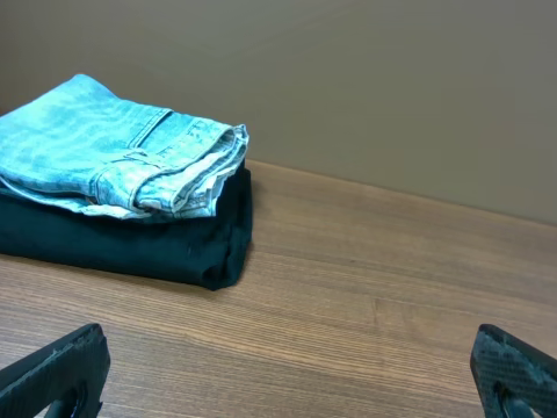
Query: Locate the folded black garment and estimate the distance from the camera (metres).
Result: column 154, row 249, 0.337 m
Query: Estimate how far from the lens point column 154, row 231 is.
Result: 0.348 m
Query: Point column 103, row 152 to point column 550, row 98, how far?
Result: 0.592 m
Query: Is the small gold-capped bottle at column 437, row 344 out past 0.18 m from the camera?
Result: Not visible
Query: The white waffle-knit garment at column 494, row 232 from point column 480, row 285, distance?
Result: Not in the image
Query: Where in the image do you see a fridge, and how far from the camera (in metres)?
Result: Can't see any fridge
